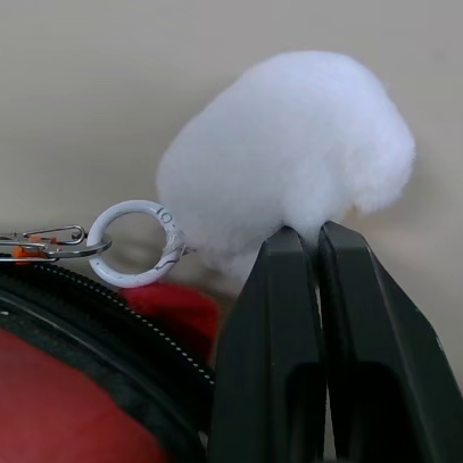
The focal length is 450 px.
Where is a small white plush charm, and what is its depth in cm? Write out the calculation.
Pixel: (305, 141)
Edges: (172, 213), (390, 99)
Size in the image = √((390 − 172)² + (213 − 99)²) = 246 px
Actual size ≈ 5.6 cm
Depth = focal length × actual size / size in the image = 450 × 5.6 / 246 = 10.2 cm
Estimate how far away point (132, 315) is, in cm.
9.7
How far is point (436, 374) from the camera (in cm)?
6.1
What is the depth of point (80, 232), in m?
0.117
